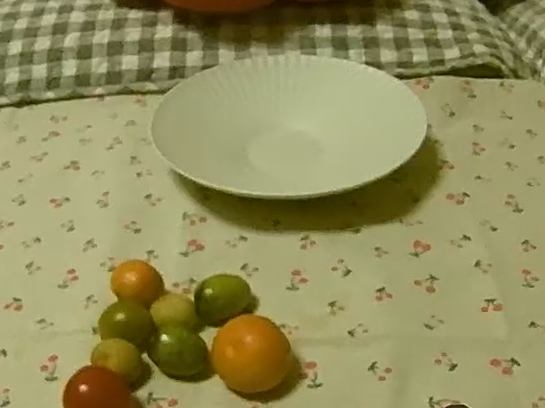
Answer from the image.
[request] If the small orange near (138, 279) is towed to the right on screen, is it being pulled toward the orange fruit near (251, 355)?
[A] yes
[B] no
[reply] [A] yes
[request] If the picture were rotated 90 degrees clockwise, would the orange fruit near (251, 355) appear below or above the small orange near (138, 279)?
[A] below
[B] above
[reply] [A] below
